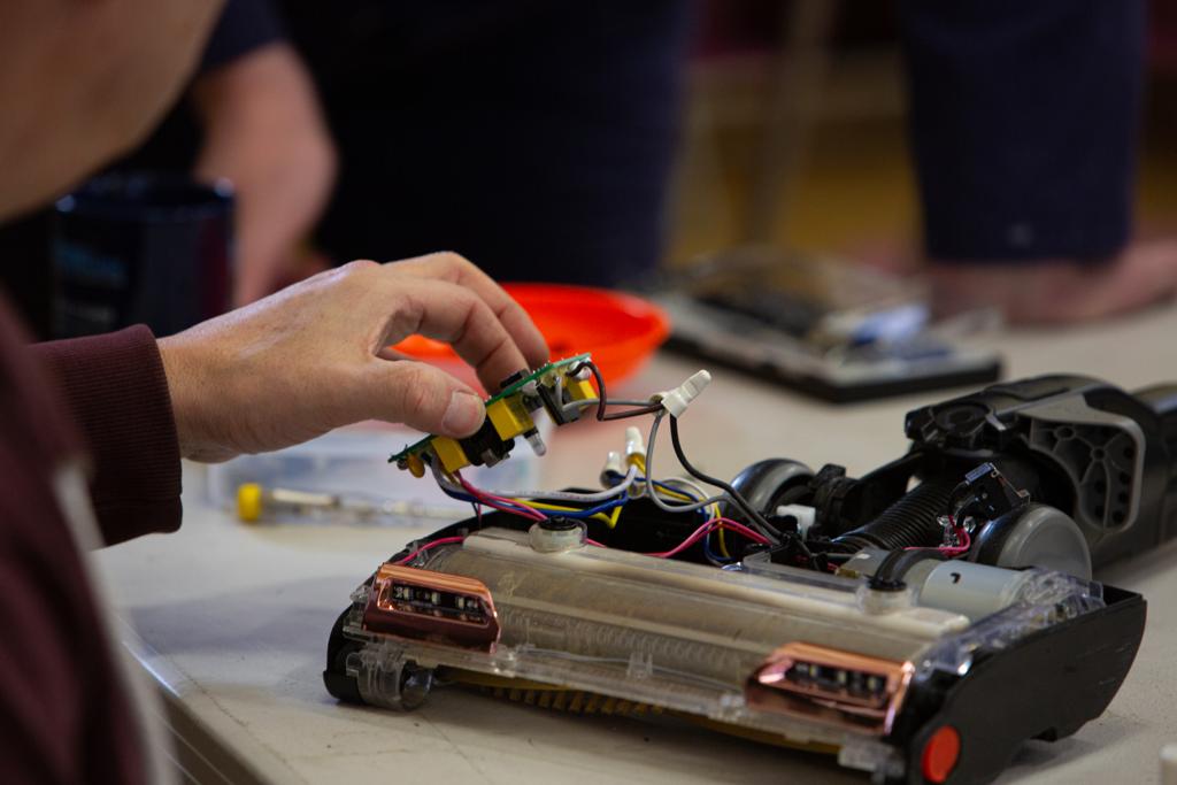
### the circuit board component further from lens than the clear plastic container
nope

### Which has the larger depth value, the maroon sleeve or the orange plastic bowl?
the orange plastic bowl

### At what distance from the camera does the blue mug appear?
about 1.41 metres

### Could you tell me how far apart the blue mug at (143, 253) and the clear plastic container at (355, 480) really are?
about 0.20 metres

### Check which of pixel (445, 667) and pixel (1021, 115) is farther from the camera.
pixel (1021, 115)

